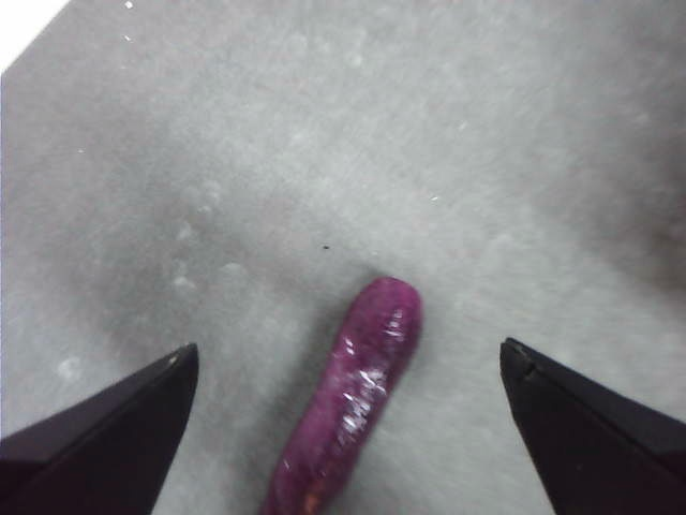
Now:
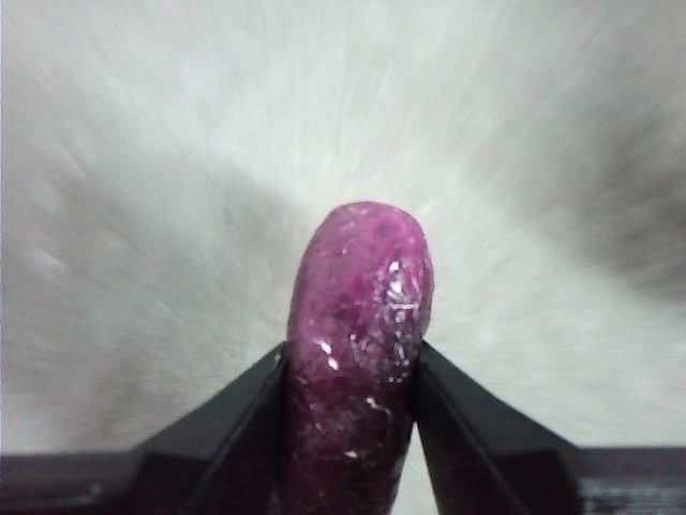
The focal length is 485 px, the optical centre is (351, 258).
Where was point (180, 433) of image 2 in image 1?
on the gripper
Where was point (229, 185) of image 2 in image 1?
[326, 218]
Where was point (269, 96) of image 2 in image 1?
[360, 141]
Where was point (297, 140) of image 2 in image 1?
[384, 178]
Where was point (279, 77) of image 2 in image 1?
[368, 125]
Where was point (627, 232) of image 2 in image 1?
out of view
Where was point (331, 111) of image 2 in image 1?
[414, 151]
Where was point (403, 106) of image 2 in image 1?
[479, 144]
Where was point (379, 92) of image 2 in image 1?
[457, 133]
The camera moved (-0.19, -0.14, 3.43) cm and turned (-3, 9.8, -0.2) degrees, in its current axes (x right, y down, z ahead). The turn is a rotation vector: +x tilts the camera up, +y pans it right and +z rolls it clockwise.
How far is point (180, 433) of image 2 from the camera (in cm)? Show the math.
Same point in image 1: it moves with the camera, so can't triangulate
Depth ≈ 8.4 cm
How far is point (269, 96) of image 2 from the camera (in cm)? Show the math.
Same point in image 1: (360, 141)
Lens distortion: small
Corrected for the turn = (360, 141) rotated by (3, -9.8, 0.2) degrees = (276, 112)
Disparity in y = 112 - 96 = 16 px
Pixels from centre = 112 - 258 = -146 px
Depth = (focal length × move down - pixels from centre × move ahead) / disparity = (485 × (-0.14) - (-146) × 3.43) / 16 = (-67.9 - (-500.78)) / 16 = 432.88 / 16 = 27.1 cm
